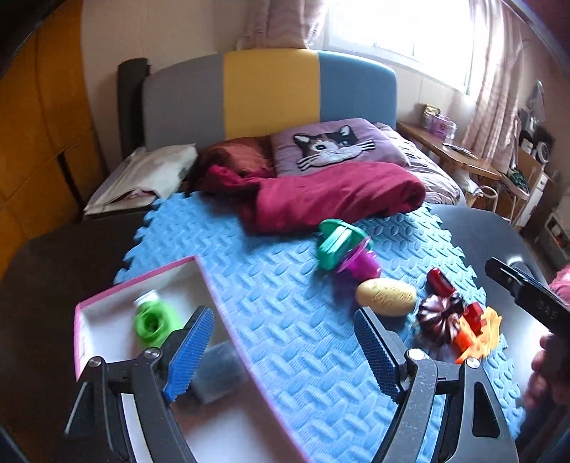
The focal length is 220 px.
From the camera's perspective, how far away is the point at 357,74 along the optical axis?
0.66m

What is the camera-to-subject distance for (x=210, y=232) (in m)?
0.32

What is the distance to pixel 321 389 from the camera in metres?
0.17

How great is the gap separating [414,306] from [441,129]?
1312 mm

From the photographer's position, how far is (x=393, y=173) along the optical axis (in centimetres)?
33.8

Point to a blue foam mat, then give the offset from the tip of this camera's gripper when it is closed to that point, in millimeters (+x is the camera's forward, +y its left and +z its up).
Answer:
[285,285], offset (125, -3, -9)

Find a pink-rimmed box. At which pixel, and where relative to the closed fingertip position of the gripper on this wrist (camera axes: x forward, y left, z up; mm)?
[107,310], offset (73, 224, -44)

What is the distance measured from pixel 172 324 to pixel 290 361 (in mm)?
118

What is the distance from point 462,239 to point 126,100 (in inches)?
52.00

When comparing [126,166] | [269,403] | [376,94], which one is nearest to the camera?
[269,403]

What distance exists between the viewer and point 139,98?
2.138ft

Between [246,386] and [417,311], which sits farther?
[417,311]

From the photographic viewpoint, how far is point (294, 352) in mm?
200

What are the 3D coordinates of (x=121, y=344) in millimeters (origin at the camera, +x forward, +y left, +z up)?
(182, 185, -111)

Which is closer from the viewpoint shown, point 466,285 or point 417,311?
point 417,311

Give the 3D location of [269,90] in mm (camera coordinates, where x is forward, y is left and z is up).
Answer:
(685, 54, 610)

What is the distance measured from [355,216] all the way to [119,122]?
1131 millimetres

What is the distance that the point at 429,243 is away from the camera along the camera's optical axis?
315 millimetres

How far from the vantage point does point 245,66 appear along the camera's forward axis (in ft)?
2.05
